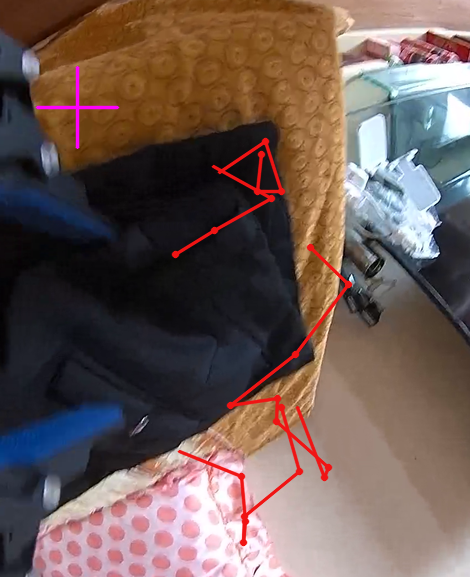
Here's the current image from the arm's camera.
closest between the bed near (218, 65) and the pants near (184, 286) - the bed
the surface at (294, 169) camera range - 6 inches
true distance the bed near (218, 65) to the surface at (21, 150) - 3 inches
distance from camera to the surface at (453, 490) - 18 inches
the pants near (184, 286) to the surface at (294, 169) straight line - 3 inches
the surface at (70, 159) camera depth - 4 inches
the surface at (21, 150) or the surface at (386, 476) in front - the surface at (21, 150)
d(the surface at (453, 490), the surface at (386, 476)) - 6 inches
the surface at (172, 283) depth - 5 inches
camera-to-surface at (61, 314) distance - 4 inches
